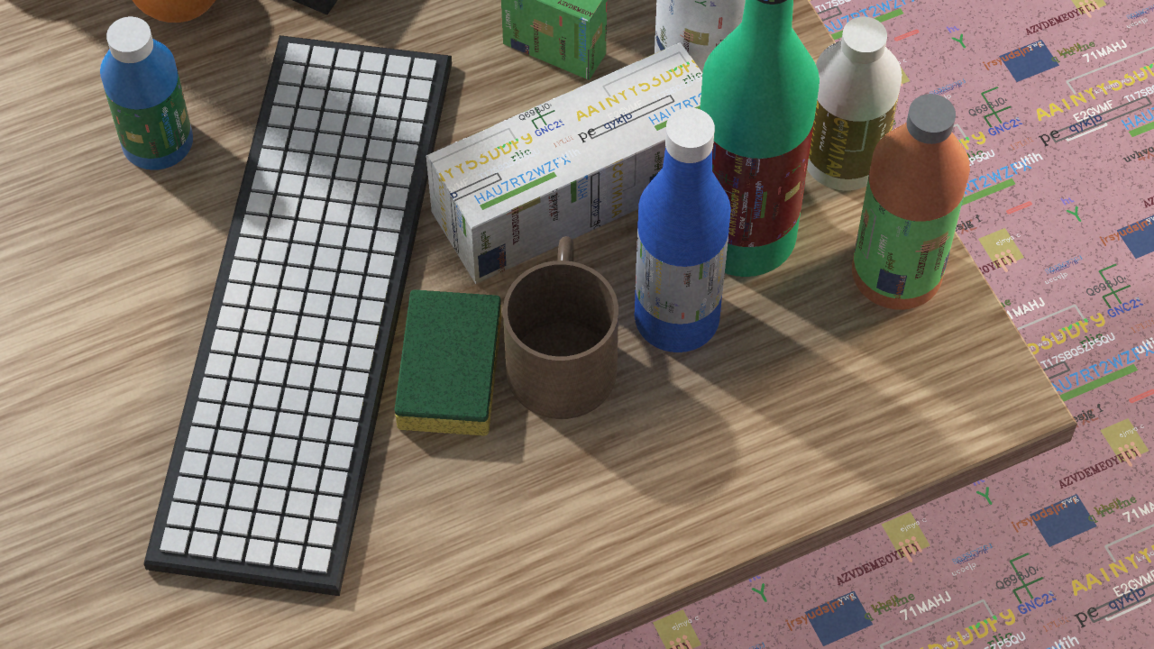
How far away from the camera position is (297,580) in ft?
5.139

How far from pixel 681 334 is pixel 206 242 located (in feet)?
1.142

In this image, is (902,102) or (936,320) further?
(902,102)

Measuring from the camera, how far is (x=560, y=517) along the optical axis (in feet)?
5.263

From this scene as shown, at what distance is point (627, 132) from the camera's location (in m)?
1.669

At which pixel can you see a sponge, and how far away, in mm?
[448, 362], 1632 mm

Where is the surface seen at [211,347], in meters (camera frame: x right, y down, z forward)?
(-0.251, 0.016, 1.650)

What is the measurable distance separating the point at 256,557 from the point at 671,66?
0.452 meters

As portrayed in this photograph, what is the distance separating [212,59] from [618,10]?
307 millimetres

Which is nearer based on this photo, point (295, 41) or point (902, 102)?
point (295, 41)

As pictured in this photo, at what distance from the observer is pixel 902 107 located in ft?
8.909

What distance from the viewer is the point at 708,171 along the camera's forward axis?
4.950 ft

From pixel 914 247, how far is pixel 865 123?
0.104 m

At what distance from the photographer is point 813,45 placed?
1798mm

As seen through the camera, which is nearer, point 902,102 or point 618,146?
point 618,146

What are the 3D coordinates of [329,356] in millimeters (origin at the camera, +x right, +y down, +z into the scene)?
(-170, 22, 1646)

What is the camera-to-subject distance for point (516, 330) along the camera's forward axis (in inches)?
64.77

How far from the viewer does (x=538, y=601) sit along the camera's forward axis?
1574 mm
